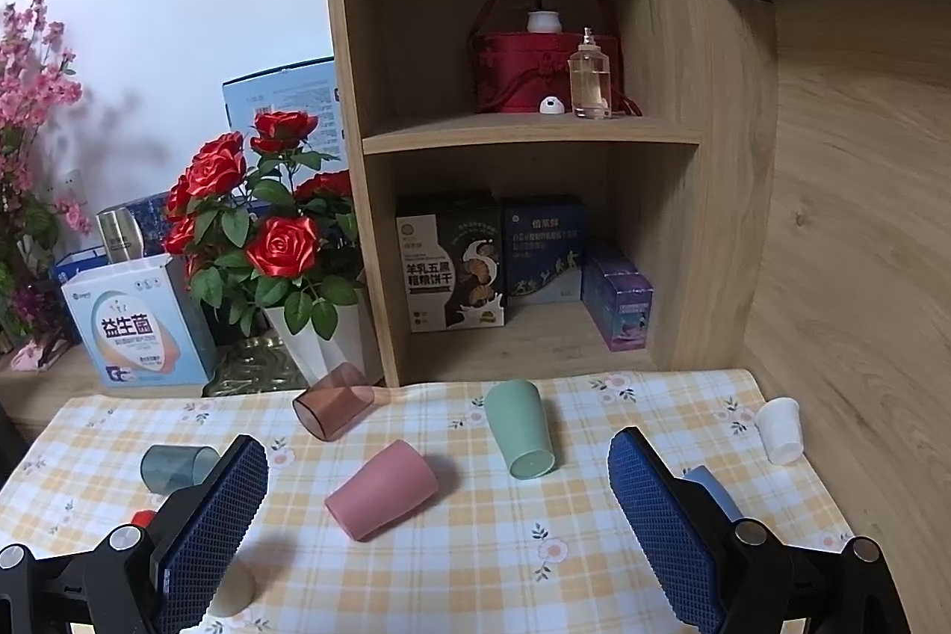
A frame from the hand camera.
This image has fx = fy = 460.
Which horizontal direction in the camera image points from the pink cup @ (383, 491) toward the small white cup @ (779, 429): right or left?
Answer: Right
Gust hitting the small white cup @ (779, 429) on its centre-facing side: would it move right or left in the photo?
Answer: Right
